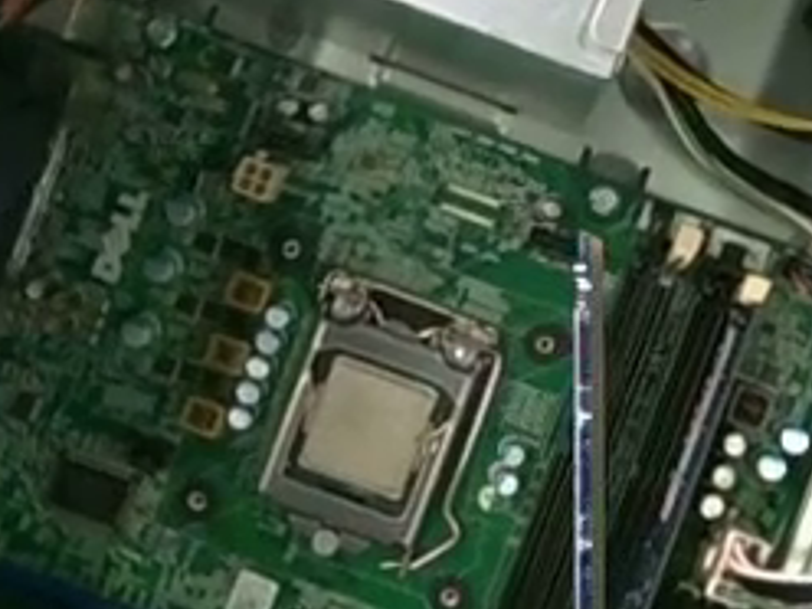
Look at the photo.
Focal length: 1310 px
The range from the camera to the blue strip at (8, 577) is 0.352 meters.
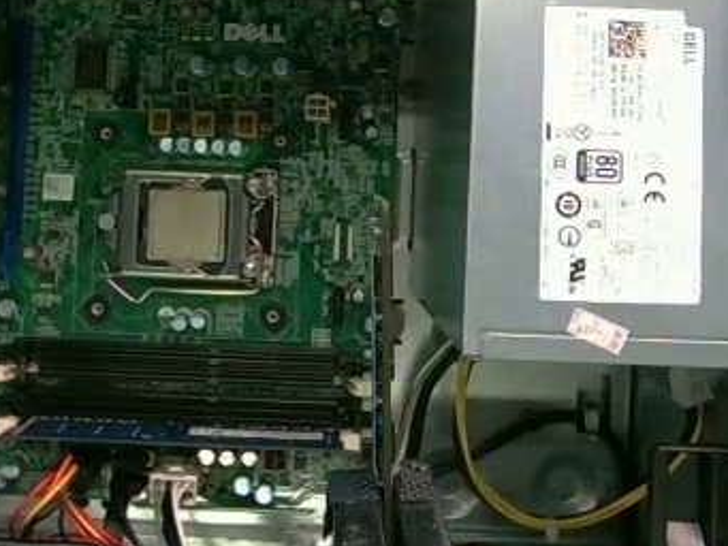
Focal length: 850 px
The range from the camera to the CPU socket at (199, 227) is 0.356 meters.
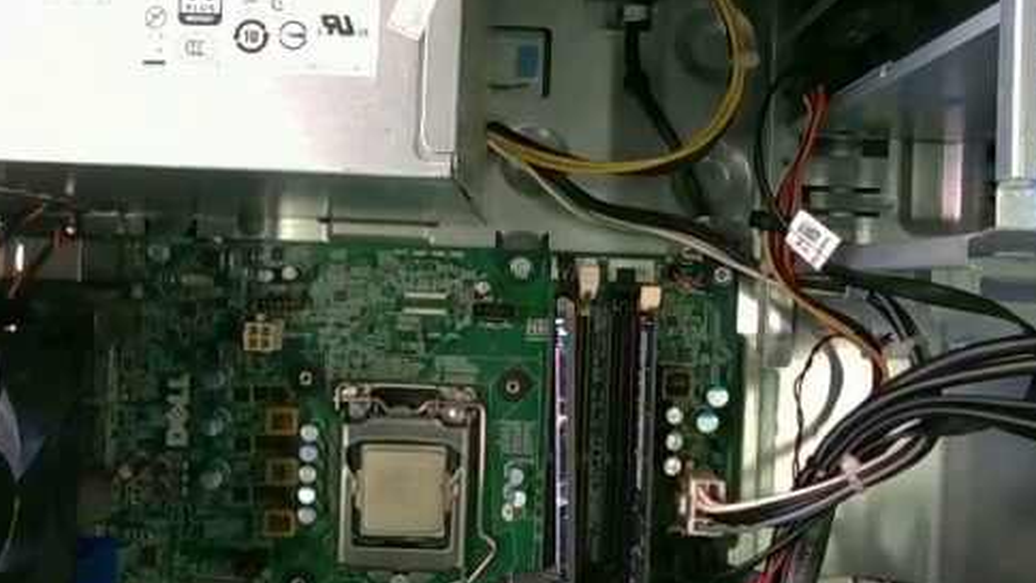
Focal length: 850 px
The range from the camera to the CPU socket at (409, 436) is 0.301 meters.
